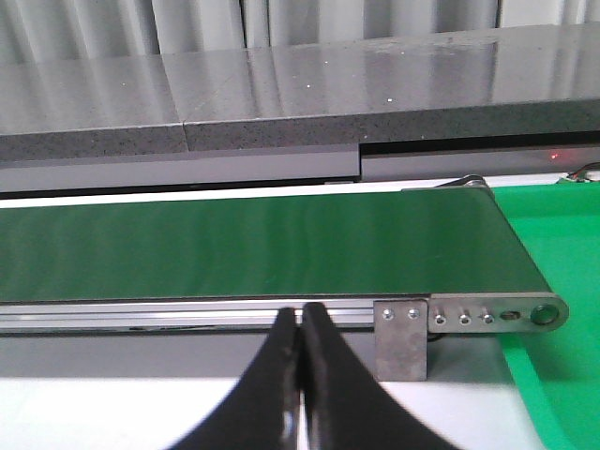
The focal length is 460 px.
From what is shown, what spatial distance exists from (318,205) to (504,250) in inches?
6.07

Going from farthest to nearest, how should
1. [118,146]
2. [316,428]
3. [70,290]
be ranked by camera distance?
[118,146] > [70,290] > [316,428]

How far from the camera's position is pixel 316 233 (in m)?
0.36

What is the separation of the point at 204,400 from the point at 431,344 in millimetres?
168

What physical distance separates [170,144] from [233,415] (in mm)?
566

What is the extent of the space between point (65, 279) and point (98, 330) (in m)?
0.05

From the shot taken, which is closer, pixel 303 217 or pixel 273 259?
pixel 273 259

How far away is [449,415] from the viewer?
0.957ft

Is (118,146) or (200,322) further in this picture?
(118,146)

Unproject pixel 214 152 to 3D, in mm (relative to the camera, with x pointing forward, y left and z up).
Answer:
(605, 108, 81)

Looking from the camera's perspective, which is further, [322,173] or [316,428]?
[322,173]

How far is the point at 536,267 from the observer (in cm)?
30.2

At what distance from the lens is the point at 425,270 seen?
309 mm

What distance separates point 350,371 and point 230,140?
529 millimetres

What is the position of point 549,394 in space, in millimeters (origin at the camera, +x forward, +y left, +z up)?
(294, -160, -114)

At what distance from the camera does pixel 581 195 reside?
0.47 meters

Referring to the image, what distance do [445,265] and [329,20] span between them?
982 mm

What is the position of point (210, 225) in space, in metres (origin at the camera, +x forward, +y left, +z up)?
(0.390, 0.073, -0.010)

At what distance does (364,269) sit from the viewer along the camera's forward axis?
0.32m

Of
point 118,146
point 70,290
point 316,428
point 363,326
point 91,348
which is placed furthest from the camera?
point 118,146

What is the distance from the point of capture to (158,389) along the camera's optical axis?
330 mm

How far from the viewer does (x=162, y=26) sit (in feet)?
3.83

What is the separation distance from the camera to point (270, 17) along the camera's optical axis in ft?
3.70
